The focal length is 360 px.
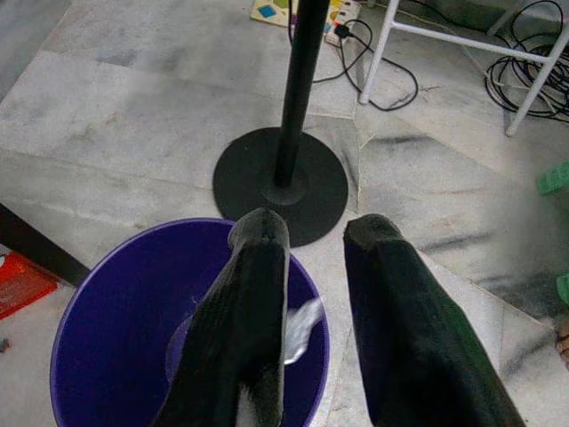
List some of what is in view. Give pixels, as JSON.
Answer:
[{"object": "pale scrap", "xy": [303, 326]}]

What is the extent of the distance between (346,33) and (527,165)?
589mm

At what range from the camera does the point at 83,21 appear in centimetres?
91.5

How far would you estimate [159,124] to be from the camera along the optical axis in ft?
2.688

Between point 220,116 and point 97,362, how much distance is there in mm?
602

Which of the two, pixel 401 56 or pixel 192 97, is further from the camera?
pixel 401 56

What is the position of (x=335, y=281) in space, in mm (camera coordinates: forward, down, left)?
(715, 145, -101)

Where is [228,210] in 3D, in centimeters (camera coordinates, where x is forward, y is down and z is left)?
(73.7, 0.3, 11.5)

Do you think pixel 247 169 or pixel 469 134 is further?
pixel 469 134

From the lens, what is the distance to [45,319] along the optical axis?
62.7 centimetres

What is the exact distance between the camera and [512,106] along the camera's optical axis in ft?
3.200

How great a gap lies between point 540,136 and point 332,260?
68.9 centimetres

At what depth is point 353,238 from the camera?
0.090 meters

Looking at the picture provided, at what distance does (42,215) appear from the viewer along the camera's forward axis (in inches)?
27.72

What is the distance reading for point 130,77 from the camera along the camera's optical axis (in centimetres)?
86.1

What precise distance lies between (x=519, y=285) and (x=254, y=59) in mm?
821

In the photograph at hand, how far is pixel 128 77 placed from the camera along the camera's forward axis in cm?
86.1

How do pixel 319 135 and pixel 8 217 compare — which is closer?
pixel 8 217
